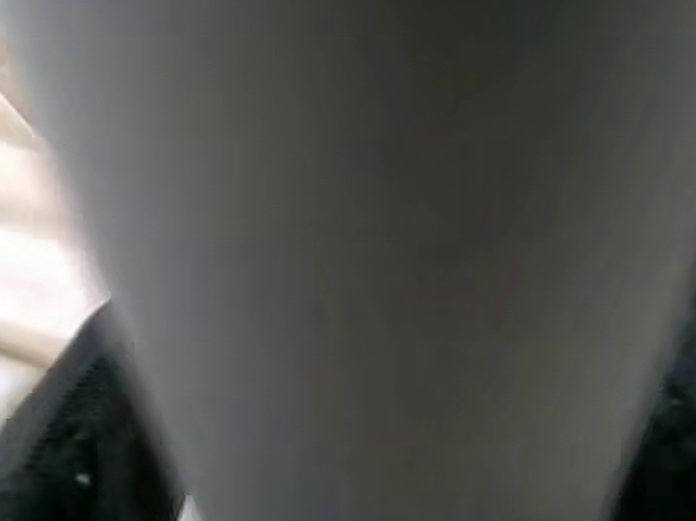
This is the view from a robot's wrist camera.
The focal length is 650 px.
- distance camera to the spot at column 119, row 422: 66 mm.
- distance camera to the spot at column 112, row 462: 65 mm.
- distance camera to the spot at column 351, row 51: 42 mm.
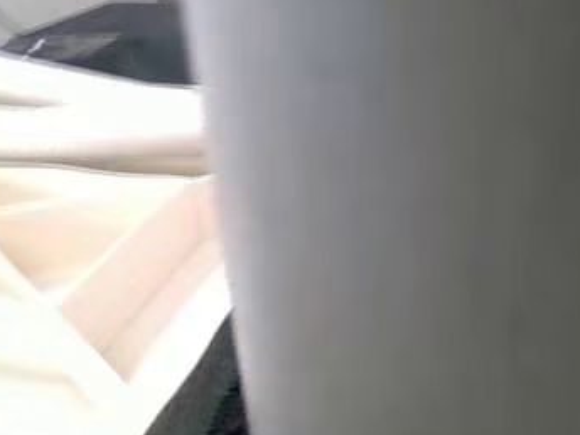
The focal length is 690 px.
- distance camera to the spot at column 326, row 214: 50 mm.
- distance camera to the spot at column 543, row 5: 40 mm.
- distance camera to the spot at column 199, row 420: 69 mm.
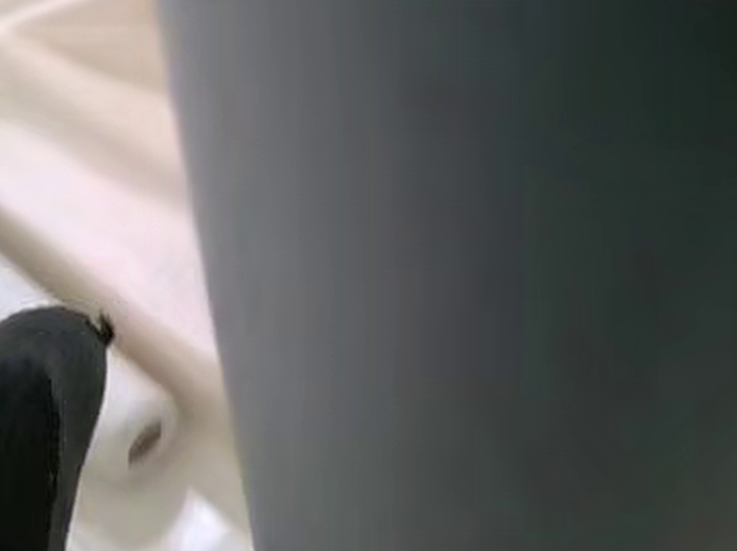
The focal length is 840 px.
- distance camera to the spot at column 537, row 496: 45 mm.
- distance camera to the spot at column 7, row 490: 70 mm.
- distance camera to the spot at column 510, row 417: 43 mm.
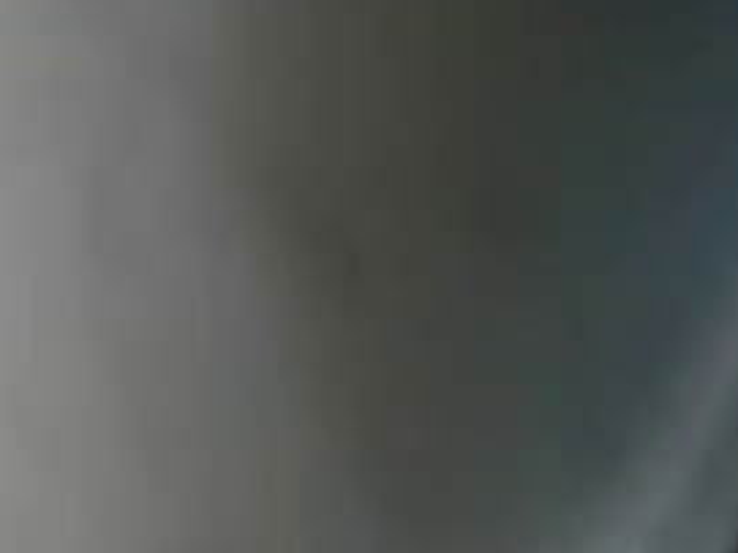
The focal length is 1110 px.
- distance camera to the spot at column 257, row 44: 67 mm.
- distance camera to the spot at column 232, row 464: 68 mm.
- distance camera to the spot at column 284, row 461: 68 mm.
